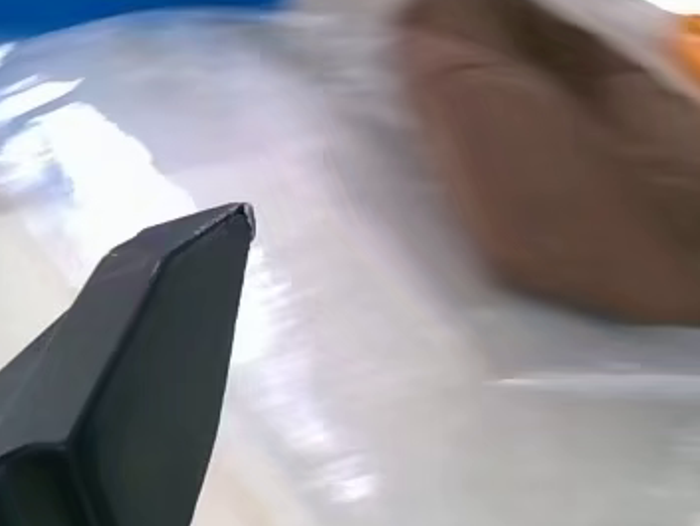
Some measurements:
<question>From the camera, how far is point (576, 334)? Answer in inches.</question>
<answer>About 9.9 inches.</answer>
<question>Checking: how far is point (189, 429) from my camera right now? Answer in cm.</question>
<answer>About 8.4 centimetres.</answer>
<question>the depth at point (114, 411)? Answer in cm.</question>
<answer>About 6.9 centimetres.</answer>
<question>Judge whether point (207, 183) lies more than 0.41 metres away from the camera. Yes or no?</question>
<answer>No.</answer>
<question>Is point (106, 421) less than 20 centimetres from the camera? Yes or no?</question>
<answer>Yes.</answer>
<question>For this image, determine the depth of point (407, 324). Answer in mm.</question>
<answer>About 233 millimetres.</answer>
